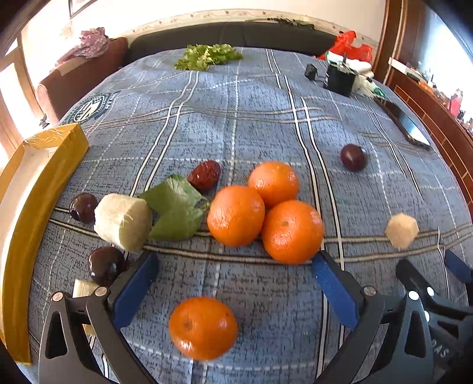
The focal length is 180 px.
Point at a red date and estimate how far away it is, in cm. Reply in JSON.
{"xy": [204, 176], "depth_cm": 13.1}
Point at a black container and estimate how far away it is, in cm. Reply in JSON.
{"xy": [339, 79], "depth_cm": 23.0}
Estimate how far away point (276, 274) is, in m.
0.105
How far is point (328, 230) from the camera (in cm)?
12.1
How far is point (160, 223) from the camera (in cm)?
10.9
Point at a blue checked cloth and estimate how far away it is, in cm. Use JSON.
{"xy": [155, 119], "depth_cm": 19.9}
